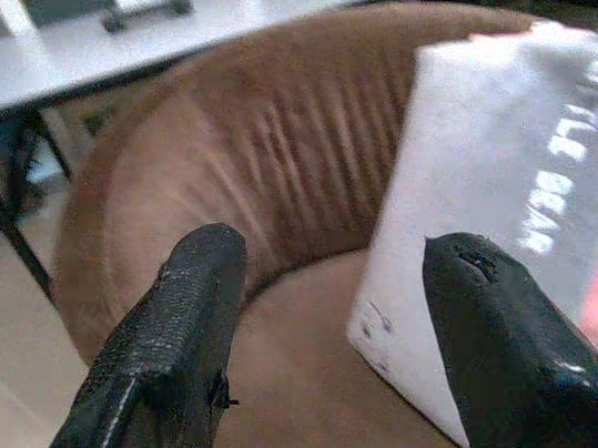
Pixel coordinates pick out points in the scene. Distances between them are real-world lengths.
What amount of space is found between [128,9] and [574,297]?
98.3cm

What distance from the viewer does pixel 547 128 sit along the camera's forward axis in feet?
1.236

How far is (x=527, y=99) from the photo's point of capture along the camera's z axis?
0.386 meters

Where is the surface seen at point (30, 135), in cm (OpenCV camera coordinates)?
(-55.9, -18.4, 92.7)

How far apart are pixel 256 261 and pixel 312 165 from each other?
0.582 feet

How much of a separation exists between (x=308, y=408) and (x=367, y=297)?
0.161m

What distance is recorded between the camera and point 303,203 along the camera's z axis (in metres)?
0.729

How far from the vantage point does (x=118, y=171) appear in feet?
1.935

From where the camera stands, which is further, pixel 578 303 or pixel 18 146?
pixel 18 146

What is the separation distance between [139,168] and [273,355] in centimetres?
31.8

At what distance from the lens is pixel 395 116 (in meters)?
0.704

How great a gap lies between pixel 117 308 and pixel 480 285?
1.736 ft

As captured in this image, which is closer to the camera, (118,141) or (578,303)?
(578,303)

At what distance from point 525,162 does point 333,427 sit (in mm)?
364

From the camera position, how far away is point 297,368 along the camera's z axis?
2.009 ft

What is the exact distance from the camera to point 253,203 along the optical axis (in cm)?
70.3

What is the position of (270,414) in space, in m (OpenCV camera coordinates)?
(-0.035, 0.237, 0.566)

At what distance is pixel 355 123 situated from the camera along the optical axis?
705mm

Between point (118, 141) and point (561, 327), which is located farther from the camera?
point (118, 141)

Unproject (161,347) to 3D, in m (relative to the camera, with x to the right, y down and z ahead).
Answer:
(-0.019, 0.017, 0.063)

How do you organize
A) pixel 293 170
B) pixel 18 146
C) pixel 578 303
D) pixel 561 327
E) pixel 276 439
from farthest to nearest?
pixel 18 146, pixel 293 170, pixel 276 439, pixel 578 303, pixel 561 327

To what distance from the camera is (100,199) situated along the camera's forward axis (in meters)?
0.571

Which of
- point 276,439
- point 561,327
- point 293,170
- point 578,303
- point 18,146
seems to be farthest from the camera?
point 18,146
